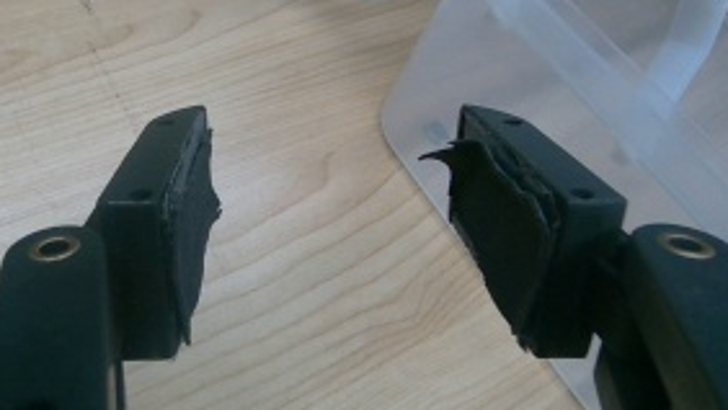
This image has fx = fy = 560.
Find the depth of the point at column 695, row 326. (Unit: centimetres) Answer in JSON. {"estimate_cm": 6.5}
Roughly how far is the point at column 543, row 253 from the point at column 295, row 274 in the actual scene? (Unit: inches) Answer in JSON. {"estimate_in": 5.4}
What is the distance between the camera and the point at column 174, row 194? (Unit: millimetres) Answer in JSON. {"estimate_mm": 80}
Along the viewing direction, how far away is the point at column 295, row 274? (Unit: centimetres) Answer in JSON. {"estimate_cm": 21.1}
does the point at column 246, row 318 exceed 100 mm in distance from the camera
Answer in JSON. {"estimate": true}
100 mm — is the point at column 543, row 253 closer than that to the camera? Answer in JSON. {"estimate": true}
